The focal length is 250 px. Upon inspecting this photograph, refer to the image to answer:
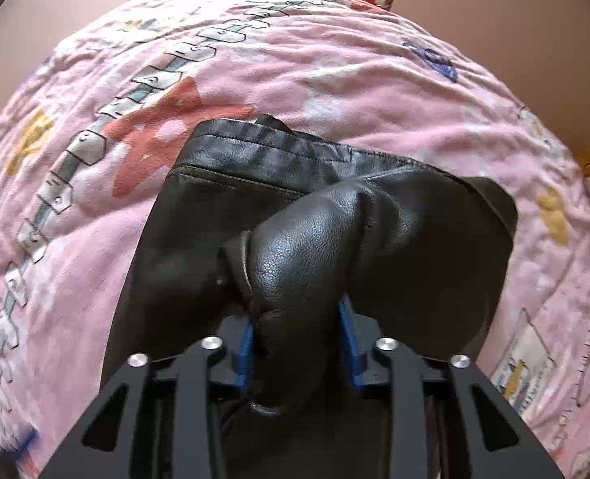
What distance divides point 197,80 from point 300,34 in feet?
0.600

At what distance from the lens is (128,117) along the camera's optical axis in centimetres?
21.4

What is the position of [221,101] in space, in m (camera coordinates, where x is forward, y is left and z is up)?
(0.232, 0.079, 0.146)

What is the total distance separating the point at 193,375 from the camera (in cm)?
6.4

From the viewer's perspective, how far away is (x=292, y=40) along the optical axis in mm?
283

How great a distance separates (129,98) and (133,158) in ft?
0.333

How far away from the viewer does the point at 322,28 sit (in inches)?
12.01

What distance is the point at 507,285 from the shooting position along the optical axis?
214 millimetres

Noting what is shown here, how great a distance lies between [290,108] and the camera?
0.240m

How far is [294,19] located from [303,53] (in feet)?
0.406

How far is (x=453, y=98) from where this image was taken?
0.292 m

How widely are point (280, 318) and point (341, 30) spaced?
444 millimetres

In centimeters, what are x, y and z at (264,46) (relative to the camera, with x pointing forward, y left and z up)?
(27.1, 4.4, 26.5)

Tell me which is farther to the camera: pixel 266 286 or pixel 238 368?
pixel 266 286

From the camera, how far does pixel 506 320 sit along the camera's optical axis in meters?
0.200

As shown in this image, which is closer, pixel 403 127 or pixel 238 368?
pixel 238 368

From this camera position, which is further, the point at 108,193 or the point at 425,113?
the point at 425,113
